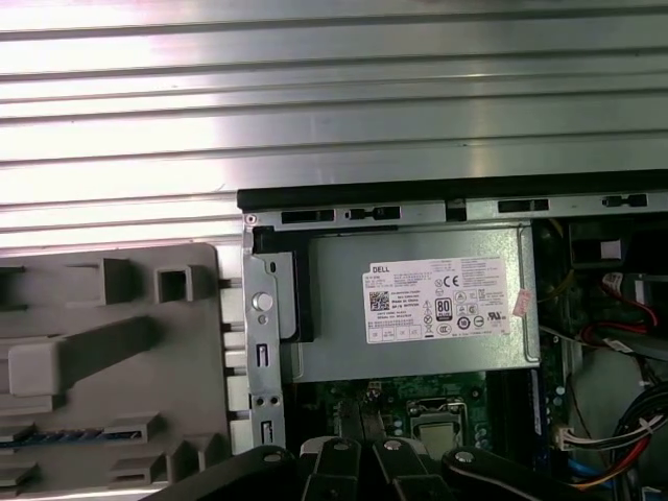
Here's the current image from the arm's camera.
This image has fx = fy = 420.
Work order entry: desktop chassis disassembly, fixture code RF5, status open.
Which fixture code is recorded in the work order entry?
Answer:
RF5
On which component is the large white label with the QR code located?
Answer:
On the metal power supply.
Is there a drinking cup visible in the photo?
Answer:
No, there is not.
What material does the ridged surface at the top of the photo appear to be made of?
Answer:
The ridged surface appears to be made of metal.
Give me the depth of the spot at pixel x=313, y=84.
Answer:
The camera is 382 millimetres from the spot at pixel x=313, y=84.
